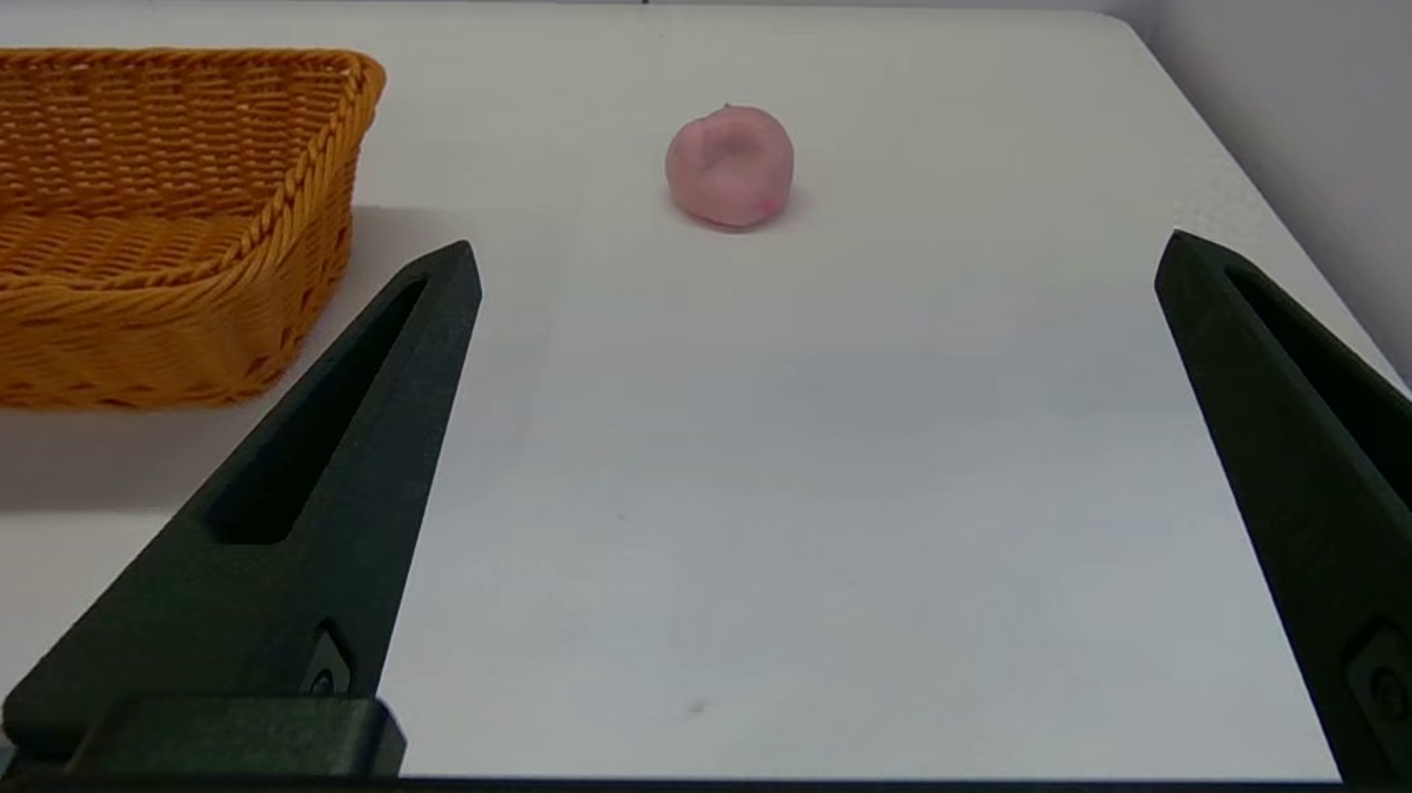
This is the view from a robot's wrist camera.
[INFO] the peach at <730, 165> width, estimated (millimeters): 68
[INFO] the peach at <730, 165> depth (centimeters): 45.0
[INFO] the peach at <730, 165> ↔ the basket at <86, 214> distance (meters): 0.334
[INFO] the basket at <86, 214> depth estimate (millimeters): 457
